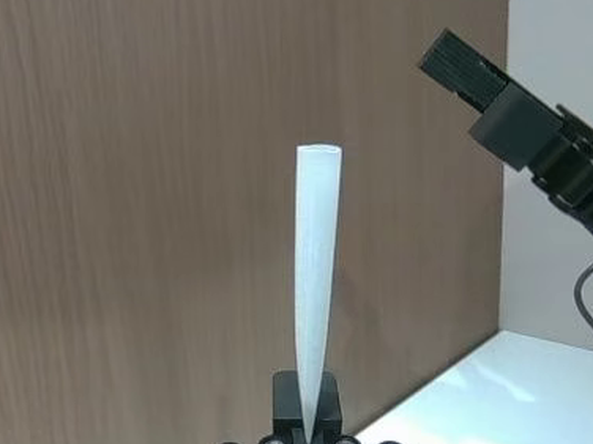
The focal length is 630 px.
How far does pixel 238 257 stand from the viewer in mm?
439

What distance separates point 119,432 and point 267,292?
0.481 ft

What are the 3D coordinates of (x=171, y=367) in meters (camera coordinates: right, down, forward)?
(-0.084, 0.098, 0.409)

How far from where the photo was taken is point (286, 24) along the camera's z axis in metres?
0.443

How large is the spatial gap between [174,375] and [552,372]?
493 mm

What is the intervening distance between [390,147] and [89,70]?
0.968 ft

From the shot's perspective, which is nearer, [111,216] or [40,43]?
[40,43]

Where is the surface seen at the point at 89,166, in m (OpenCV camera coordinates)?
(-0.115, -0.031, 0.344)

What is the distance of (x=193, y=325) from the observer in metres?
0.417

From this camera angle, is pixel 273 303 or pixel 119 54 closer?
pixel 119 54

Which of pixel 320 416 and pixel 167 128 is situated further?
pixel 167 128

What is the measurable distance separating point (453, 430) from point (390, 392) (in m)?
0.072

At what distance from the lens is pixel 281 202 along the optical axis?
0.464 metres

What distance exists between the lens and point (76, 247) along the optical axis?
13.58 inches

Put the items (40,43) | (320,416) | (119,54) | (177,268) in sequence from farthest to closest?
(177,268) > (119,54) > (40,43) > (320,416)

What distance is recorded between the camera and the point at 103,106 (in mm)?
346

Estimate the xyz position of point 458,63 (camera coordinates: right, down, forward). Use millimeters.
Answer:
(64, -63, 253)

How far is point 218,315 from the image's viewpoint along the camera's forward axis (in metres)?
0.433

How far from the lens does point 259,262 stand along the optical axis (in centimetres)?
45.7

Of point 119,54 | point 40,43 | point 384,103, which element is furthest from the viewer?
point 384,103

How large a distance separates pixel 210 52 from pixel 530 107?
0.850 ft

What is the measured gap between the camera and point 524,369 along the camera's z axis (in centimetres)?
73.1

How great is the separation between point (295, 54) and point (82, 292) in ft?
0.739
